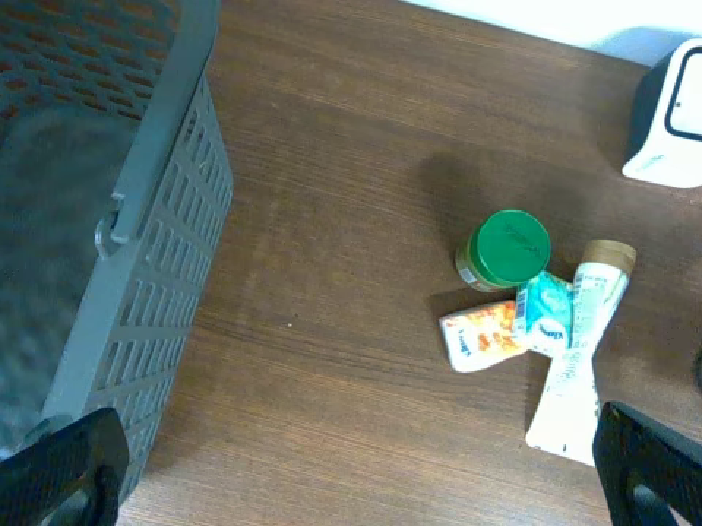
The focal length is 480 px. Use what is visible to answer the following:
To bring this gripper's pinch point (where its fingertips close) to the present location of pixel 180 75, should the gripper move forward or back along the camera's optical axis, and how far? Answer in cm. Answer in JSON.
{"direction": "forward", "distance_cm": 13.0}

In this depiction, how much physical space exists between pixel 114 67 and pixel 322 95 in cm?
21.0

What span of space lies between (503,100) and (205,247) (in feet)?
1.185

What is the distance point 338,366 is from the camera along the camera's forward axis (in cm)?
47.8

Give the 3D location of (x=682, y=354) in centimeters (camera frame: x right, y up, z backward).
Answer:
(34.9, -9.6, -48.4)

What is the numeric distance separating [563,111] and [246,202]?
1.206 feet

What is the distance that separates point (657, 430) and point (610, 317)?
46.9cm

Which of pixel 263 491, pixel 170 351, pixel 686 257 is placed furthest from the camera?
pixel 686 257

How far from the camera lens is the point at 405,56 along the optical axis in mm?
537

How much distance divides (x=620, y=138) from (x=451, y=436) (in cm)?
37.9

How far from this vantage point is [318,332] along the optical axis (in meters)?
0.484

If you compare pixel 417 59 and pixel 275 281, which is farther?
pixel 417 59

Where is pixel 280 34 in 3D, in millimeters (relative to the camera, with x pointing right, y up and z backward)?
(-80, 259, -539)

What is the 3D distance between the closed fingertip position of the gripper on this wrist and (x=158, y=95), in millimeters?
193

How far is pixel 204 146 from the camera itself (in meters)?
0.333

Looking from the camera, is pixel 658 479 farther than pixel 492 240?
No

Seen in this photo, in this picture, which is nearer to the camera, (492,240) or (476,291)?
(492,240)

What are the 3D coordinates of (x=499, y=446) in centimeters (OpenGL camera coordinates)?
(14.8, -18.3, -46.6)

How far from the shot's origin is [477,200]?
0.510m

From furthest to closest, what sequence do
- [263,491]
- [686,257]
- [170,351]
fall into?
[686,257] > [263,491] > [170,351]

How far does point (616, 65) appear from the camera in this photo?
53.8 centimetres

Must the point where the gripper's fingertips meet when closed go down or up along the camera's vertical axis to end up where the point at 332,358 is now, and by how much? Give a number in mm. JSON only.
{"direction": "down", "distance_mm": 62}

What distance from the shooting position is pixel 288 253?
0.497 metres

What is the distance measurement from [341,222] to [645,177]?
33.9cm

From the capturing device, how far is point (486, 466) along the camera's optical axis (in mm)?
463

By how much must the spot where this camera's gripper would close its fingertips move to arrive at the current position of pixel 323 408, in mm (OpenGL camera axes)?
(-28, -110, -376)

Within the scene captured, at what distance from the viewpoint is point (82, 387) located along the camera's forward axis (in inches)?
8.23
